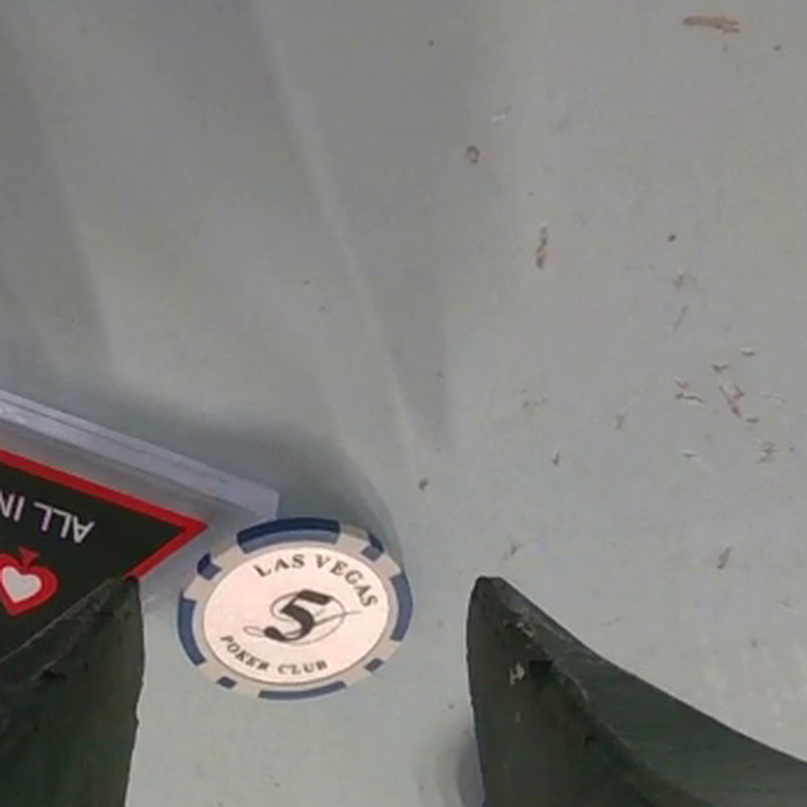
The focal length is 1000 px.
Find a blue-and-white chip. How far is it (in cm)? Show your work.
Position in the image: (300, 597)
Edges: (179, 608), (411, 608)
Apparent size = 411 - 179 = 232 px
Real size ≈ 4.0 cm
Distance = focal length · real size / apparent size = 1000 · 4.0 / 232 = 17.2 cm
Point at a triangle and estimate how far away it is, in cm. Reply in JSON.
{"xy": [40, 532], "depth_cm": 16.5}
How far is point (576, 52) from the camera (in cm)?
13.9
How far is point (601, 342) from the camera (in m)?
0.156
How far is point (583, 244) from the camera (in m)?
0.150
